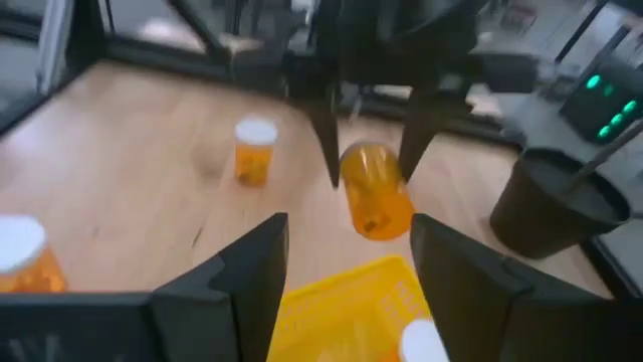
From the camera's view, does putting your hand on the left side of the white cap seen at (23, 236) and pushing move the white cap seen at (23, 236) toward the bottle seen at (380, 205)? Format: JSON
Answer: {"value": "yes"}
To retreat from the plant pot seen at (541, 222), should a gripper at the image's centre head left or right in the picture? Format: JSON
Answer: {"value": "left"}
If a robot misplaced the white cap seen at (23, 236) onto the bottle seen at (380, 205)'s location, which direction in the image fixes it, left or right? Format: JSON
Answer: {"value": "left"}
